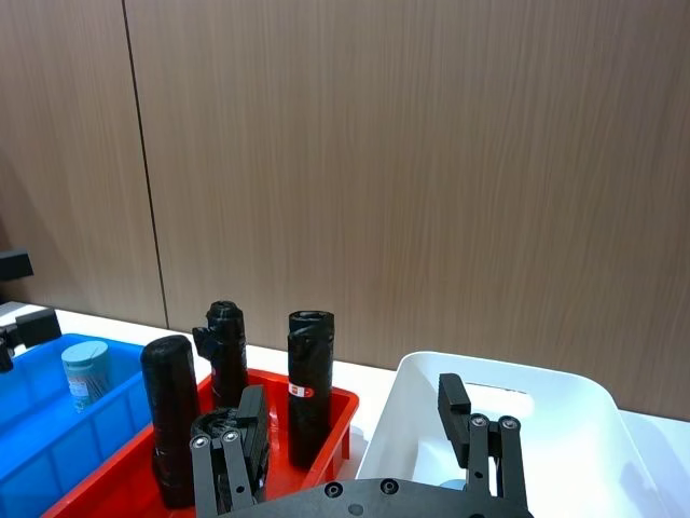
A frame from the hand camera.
> The surface at column 23, row 18 is how far from the surface at column 82, row 437? Measure in millimetres.
634
> The surface at column 52, row 178 is how far from the surface at column 182, row 364? Measure in millimetres.
560
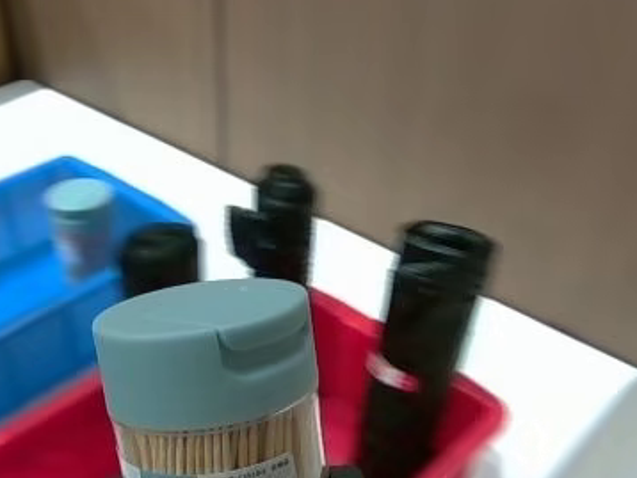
> The surface at column 31, row 315 is how far from the surface at column 47, row 247? Measure in millimetres.
187
> The surface at column 249, row 169 is how far from the surface at column 573, row 166? Measure in millimetres.
317
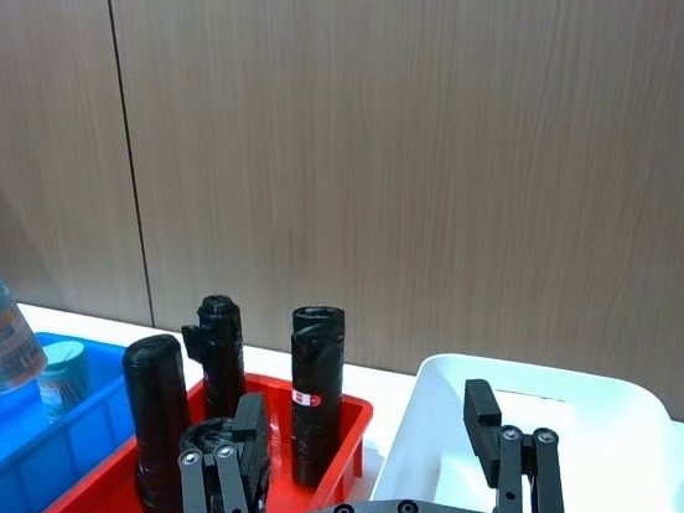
> The surface at column 461, row 333 is how far from the surface at column 278, row 431? Measure in millimetres.
244
> The surface at column 409, row 407 is how far from the surface at column 592, row 221? Measure in millimetres.
284
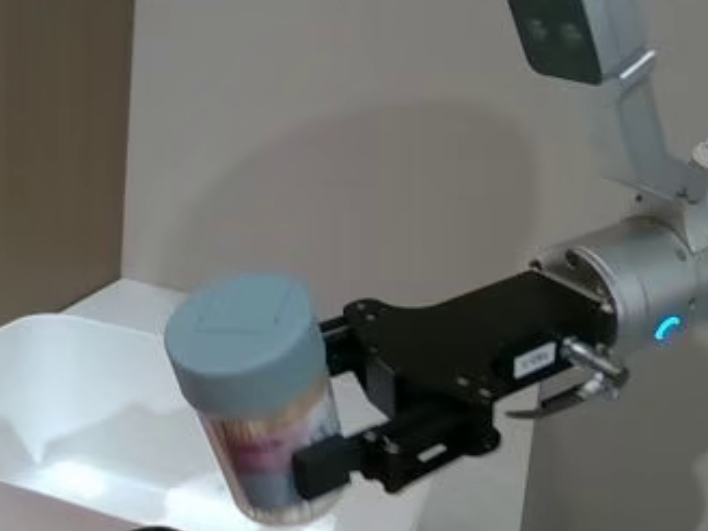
> The surface at column 301, row 130 is how far from the surface at column 35, row 359? Measure in millimetres.
406
> The surface at column 372, row 80 is how far from the surface at column 322, row 309? Measure in millimetres.
249
